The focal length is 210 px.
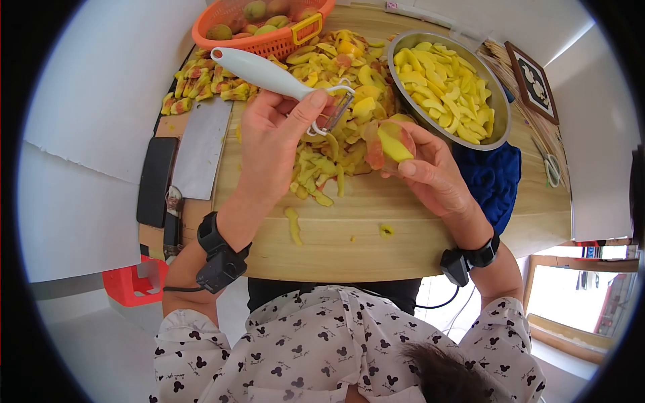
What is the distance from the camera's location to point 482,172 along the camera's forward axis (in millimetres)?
262

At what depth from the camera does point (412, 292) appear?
484 mm

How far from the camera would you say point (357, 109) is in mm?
255

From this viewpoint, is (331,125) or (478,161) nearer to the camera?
(331,125)

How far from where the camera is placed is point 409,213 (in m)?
0.290

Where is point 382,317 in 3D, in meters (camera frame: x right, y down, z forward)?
(0.077, 0.188, 0.275)

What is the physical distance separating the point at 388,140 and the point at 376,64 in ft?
0.582

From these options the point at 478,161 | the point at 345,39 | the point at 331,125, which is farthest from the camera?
the point at 478,161

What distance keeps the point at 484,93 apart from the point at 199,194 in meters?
0.514

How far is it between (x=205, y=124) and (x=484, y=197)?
0.481 meters

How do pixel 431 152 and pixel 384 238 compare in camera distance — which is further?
pixel 384 238

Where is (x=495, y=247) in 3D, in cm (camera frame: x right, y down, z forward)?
(23.7, 7.3, 22.5)

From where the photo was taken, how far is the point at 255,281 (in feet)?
1.586

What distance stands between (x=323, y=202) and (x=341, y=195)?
27mm

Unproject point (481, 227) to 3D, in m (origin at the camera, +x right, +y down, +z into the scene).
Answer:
(0.200, 0.041, 0.222)

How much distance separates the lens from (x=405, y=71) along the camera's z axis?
264 millimetres

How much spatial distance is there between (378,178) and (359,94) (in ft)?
0.414

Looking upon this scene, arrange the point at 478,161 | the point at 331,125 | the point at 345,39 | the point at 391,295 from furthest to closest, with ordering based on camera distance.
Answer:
the point at 391,295
the point at 478,161
the point at 345,39
the point at 331,125

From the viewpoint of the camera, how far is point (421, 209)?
0.291 metres

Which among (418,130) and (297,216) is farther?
(297,216)

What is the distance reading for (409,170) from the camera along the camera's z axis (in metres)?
0.188

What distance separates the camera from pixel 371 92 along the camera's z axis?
25.5 centimetres

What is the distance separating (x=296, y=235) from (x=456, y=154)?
29.3 centimetres
